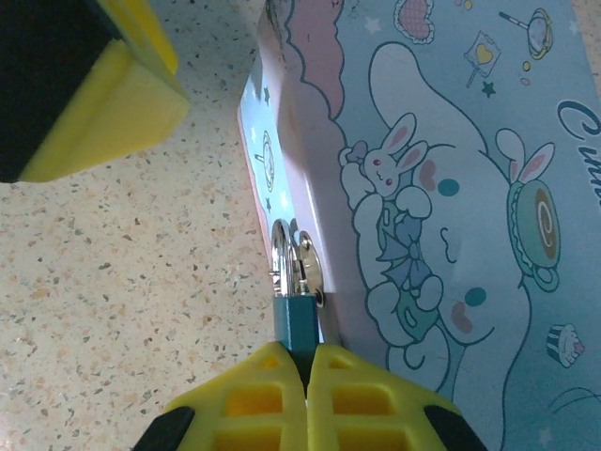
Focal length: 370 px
depth of the surface at column 244, row 187
(Unit: centimetres) Reply in plain English.
=> The surface at column 244, row 187 sits about 17.2cm away.
The surface at column 260, row 67 closer than the surface at column 160, row 323?
=> yes
What's the z-distance of the surface at column 32, row 399 from the camera? (Unit: centimetres) Reply in plain English.
=> About 13.6cm.
depth from camera for the surface at column 495, row 322
(Unit: centimetres) Reply in plain English.
=> 11.4cm from the camera.
How far does the camera sit from the surface at column 186, row 89? (Unit: centimetres) Reply in plain English.
=> Depth: 16.9cm.
If you stretched a string from the surface at column 186, row 89 straight to the surface at column 495, row 322, how long would it be? (Unit: centimetres) Reply in plain English.
=> About 15.7cm.
the depth at the surface at column 127, row 59? (Unit: centimetres) Reply in plain English.
=> Approximately 6.3cm.
